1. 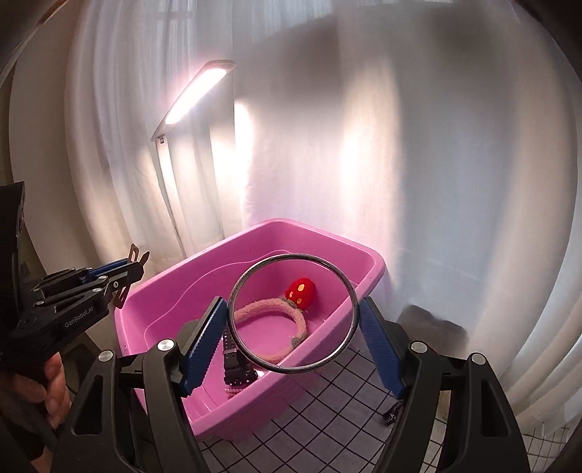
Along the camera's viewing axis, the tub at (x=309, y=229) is 0.40 metres out.
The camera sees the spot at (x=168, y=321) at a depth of 0.33 metres.
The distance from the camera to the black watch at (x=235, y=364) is 0.30 metres.
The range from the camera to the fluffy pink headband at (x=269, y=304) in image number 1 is 0.45 metres.
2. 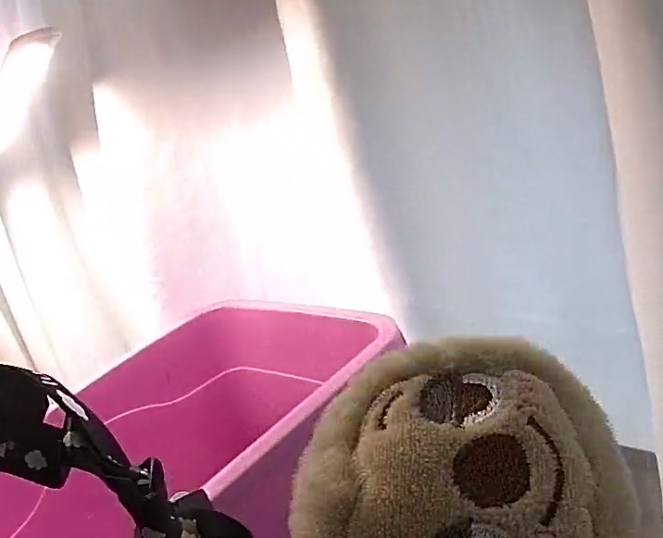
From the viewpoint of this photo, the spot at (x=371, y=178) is 0.33 metres away.
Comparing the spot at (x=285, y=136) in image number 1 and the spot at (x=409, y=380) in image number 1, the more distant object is the spot at (x=285, y=136) in image number 1.
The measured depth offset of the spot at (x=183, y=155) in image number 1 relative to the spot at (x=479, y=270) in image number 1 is 0.25 metres.
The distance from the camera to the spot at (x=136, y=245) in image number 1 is 0.55 metres.
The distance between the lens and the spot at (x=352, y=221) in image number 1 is 0.36 metres.
